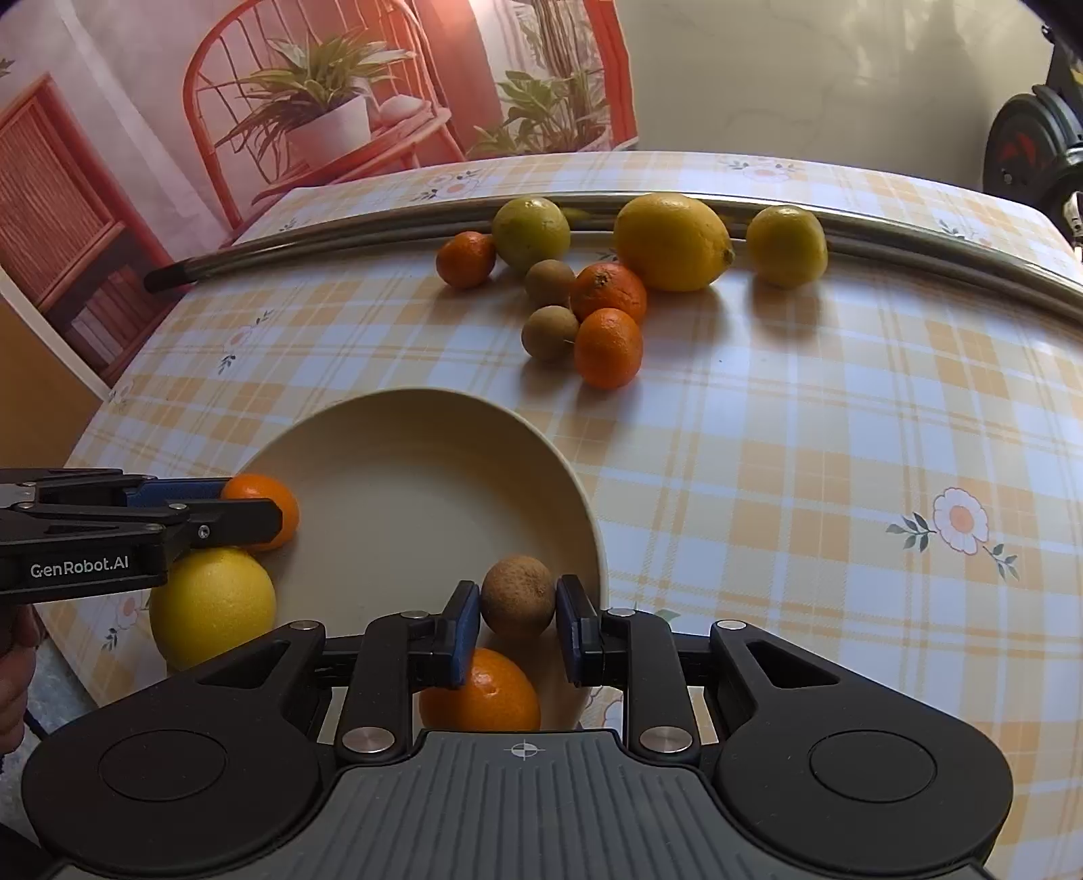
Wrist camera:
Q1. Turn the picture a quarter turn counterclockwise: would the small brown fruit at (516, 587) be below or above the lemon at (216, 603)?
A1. above

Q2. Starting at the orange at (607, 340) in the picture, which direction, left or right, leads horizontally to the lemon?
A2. left

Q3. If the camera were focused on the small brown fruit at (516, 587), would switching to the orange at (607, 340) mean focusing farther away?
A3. yes

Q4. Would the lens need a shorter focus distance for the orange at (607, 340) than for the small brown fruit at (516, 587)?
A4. no

